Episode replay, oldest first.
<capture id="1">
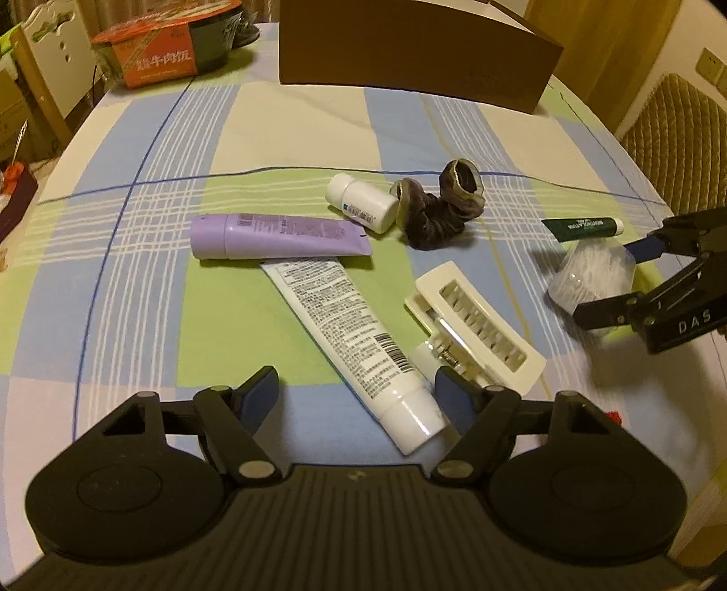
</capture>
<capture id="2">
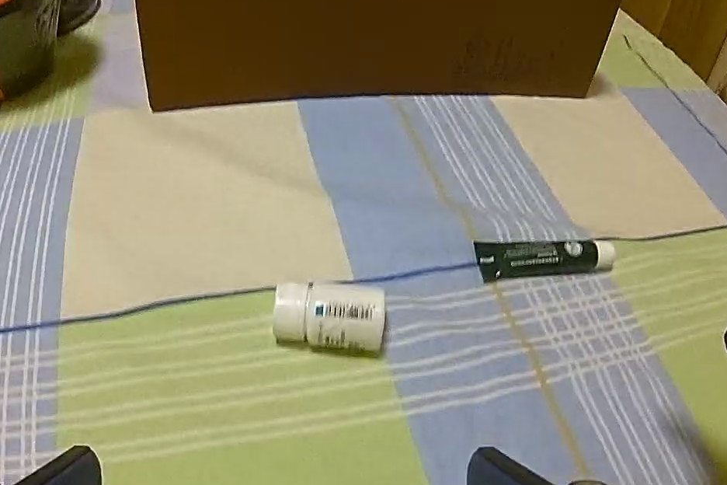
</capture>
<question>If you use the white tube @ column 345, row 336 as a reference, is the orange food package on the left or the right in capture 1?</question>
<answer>left</answer>
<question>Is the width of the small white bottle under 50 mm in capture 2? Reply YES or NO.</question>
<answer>YES</answer>
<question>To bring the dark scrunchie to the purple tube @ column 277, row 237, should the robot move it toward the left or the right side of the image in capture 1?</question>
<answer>left</answer>
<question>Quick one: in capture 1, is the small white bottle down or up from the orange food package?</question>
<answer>down</answer>
